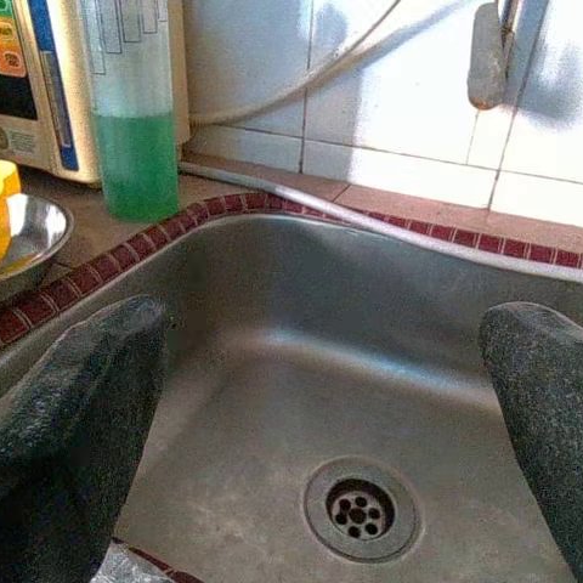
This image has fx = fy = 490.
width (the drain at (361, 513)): 8 cm
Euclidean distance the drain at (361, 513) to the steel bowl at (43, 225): 29 cm
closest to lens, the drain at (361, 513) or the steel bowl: The steel bowl
